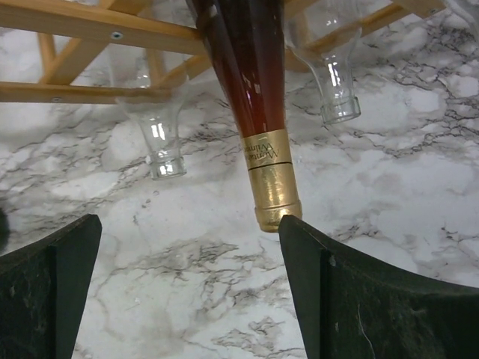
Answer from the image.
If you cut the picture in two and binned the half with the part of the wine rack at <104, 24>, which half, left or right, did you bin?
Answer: left
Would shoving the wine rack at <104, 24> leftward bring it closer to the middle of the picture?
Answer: no
